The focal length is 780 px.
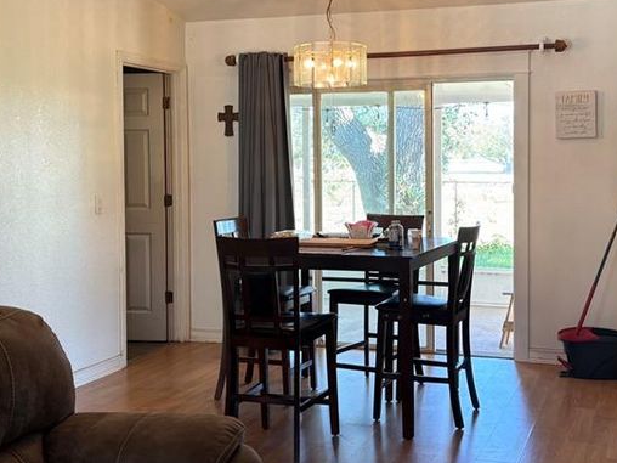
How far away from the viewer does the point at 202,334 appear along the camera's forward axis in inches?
244

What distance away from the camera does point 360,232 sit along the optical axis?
446 centimetres

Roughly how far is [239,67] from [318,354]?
220cm

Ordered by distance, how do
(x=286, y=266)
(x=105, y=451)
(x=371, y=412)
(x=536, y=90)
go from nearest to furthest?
1. (x=105, y=451)
2. (x=286, y=266)
3. (x=371, y=412)
4. (x=536, y=90)

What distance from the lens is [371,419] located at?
4.22m

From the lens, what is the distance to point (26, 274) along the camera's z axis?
180 inches

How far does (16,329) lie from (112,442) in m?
0.42

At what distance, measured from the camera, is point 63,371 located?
2436mm

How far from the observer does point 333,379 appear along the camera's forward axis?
12.7ft

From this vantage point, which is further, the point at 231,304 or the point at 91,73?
the point at 91,73

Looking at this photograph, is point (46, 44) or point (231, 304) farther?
point (46, 44)

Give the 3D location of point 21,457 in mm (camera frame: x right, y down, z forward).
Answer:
(-770, 606, 2203)

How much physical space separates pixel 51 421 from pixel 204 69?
13.5ft

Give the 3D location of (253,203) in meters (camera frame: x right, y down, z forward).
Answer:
(-0.40, -0.21, 5.74)

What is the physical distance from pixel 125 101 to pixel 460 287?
129 inches

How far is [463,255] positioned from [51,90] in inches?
102

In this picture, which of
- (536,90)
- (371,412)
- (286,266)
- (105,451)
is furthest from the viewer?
(536,90)

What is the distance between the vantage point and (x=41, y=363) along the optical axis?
2.32 metres

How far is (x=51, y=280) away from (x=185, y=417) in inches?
106

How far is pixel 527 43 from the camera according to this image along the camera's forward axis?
517 centimetres

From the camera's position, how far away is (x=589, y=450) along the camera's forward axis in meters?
3.64

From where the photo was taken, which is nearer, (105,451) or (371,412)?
(105,451)

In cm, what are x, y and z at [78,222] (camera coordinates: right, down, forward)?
(-143, -6, 500)
